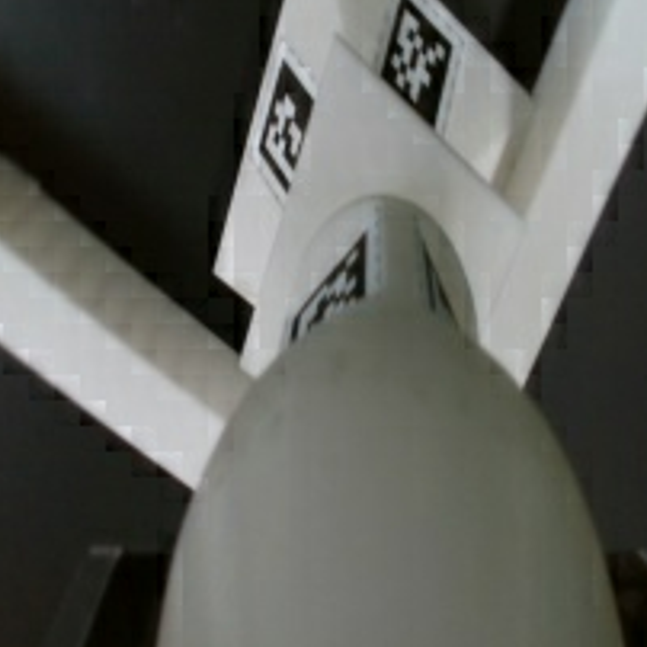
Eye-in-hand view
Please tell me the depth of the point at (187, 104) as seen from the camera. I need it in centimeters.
18.6 cm

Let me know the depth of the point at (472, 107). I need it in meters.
0.170 m

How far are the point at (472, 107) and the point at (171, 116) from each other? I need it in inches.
4.2 in

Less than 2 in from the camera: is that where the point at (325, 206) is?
no

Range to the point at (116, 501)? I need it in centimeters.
22.7 cm

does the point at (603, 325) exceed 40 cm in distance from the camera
no

